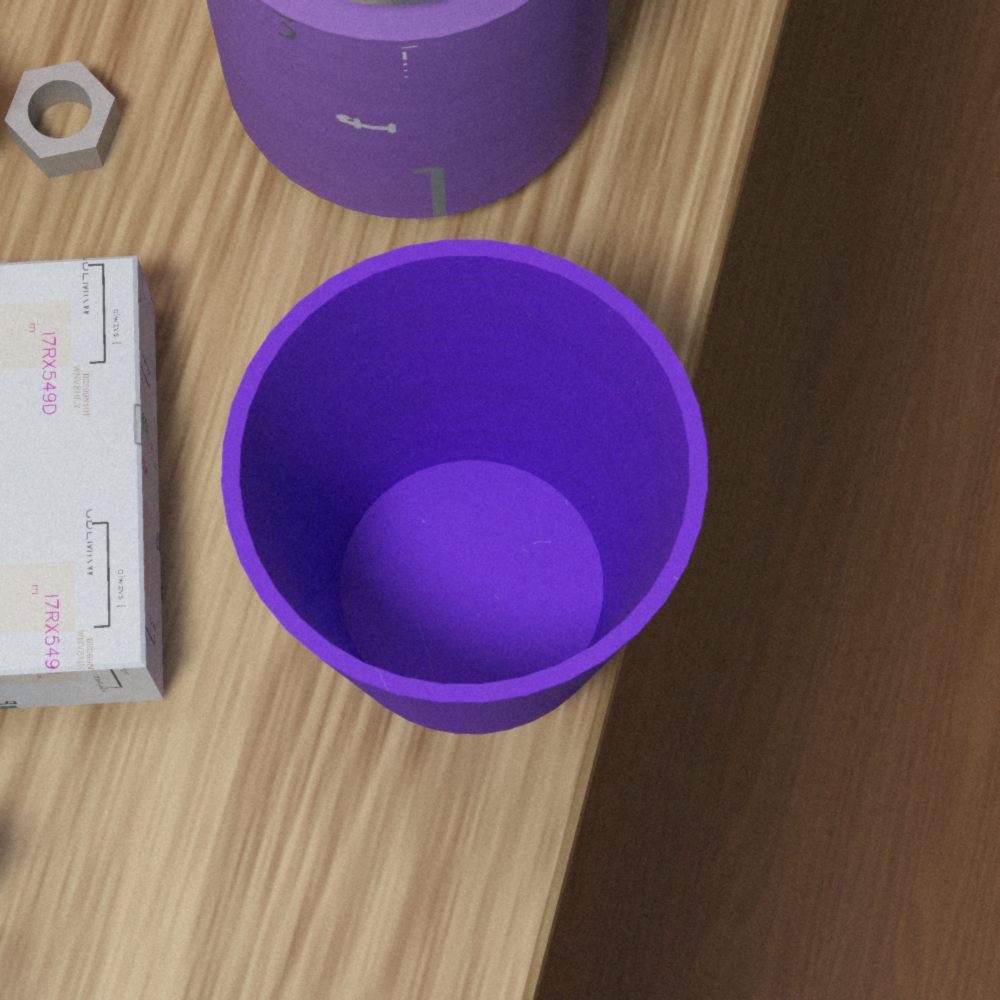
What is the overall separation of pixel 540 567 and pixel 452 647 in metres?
0.023

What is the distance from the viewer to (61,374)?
0.517 m

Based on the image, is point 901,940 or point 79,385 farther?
point 901,940

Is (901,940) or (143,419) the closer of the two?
(143,419)

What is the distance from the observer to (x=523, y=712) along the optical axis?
0.488m

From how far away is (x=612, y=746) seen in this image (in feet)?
3.989

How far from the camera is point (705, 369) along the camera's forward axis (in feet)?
4.157

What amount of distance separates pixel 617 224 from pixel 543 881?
0.132 meters

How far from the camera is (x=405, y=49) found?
478 mm

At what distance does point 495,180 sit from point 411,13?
0.072 metres

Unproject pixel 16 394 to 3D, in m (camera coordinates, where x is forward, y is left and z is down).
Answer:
(0.516, 0.090, -0.020)

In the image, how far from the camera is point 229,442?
0.459 metres

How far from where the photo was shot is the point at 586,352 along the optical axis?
48.4cm

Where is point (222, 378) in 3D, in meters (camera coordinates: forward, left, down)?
(0.546, 0.054, -0.024)

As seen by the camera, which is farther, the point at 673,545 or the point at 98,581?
the point at 98,581

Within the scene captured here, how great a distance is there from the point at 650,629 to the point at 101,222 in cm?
70.0

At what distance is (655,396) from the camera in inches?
18.54
